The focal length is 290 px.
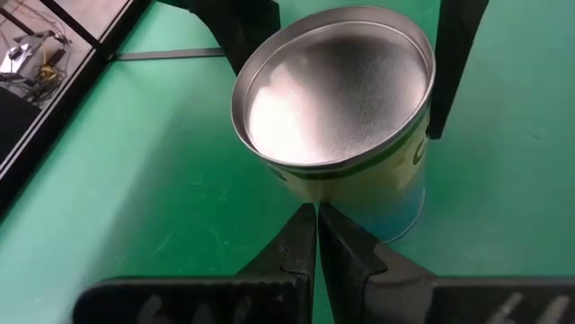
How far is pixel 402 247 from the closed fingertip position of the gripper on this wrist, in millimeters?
71

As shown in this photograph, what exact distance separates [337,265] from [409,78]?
5.9 centimetres

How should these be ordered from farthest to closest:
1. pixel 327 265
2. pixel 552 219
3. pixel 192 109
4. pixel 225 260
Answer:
pixel 192 109
pixel 225 260
pixel 552 219
pixel 327 265

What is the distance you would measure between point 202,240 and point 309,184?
131mm

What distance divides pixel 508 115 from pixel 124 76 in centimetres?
37.8

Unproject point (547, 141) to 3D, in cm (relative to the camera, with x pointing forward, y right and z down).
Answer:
(15.5, 13.8, -1.2)

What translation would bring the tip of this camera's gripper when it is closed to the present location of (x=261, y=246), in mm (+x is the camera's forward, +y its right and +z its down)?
(73, -28, 32)

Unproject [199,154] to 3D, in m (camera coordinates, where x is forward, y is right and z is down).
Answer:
(0.242, -0.075, -0.009)

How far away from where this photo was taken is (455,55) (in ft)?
0.310

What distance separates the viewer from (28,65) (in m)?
2.653

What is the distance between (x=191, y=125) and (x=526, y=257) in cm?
24.9

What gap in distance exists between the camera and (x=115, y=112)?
0.317 m

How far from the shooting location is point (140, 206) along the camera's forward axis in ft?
0.775

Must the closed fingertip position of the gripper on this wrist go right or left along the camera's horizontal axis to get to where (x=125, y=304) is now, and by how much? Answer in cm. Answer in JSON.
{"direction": "left", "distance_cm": 3.0}

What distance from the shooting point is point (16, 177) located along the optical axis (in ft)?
1.004

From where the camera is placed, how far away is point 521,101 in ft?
0.555

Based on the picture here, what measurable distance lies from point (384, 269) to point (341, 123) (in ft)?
0.153

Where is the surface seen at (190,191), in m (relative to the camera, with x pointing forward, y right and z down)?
(0.226, -0.078, 0.020)

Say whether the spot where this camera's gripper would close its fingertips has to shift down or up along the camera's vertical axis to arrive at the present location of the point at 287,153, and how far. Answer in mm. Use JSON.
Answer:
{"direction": "up", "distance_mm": 23}

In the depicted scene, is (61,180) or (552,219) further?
(61,180)

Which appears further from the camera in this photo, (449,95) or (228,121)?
(228,121)

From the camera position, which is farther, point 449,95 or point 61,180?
point 61,180

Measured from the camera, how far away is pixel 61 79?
259.0cm

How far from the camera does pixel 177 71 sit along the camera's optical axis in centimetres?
31.1

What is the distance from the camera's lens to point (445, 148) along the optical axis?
17.1cm

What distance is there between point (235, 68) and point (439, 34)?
82 mm

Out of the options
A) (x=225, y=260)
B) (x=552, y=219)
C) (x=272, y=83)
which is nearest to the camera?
(x=272, y=83)
